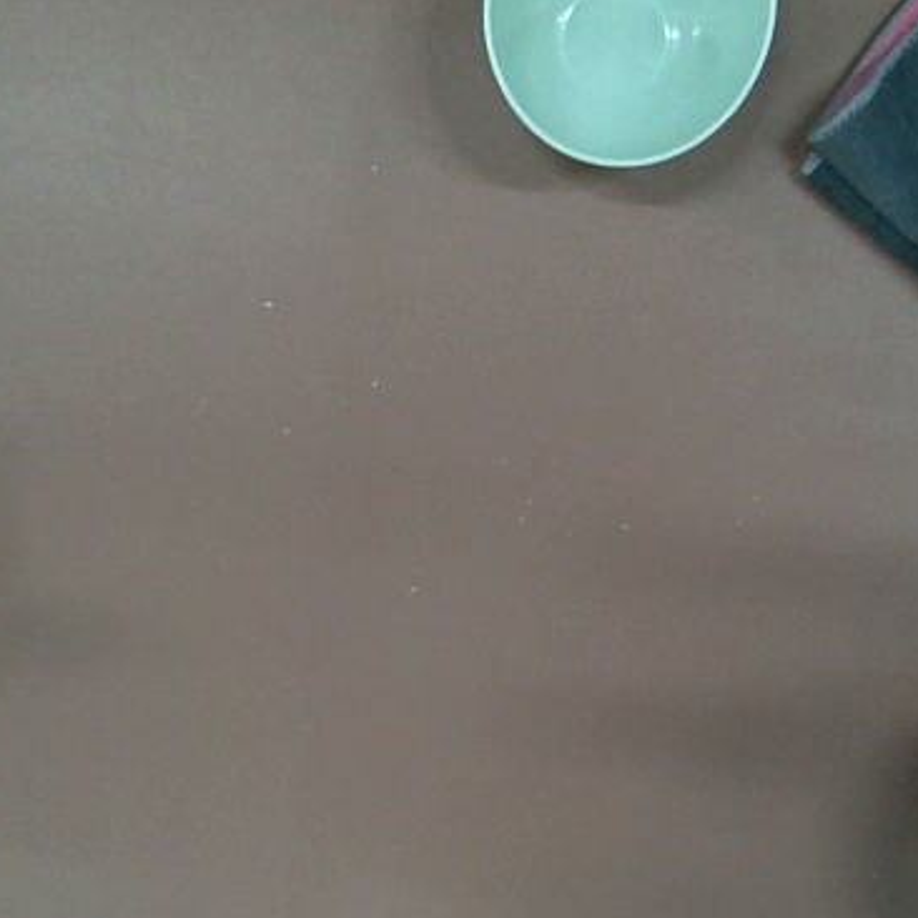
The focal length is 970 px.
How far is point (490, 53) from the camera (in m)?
0.415
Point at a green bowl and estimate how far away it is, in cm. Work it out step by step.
Pixel: (620, 81)
Opposite edges: (497, 81), (753, 81)
Span in the image = 753 - 497 = 256 px
Actual span: about 11.0 cm
Distance from the camera = focal length * actual span / span in the image = 970 * 11.0 / 256 = 41.7 cm
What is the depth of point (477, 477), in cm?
50.8
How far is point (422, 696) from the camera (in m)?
0.546
